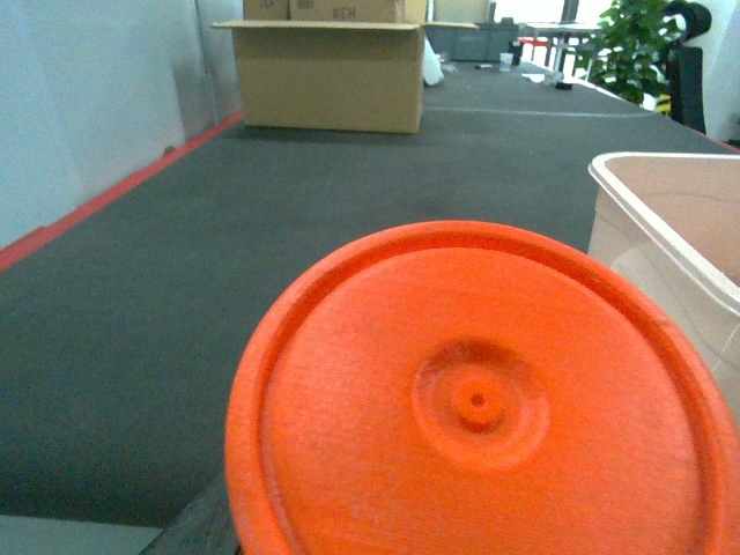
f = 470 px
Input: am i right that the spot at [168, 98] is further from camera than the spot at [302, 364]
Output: yes
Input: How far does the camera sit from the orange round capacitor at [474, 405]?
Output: 7.2 cm
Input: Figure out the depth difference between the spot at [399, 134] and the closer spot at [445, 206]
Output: 41.2 cm
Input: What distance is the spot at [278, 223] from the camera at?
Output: 71.0 cm
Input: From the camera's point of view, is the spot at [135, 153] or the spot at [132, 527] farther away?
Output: the spot at [135, 153]
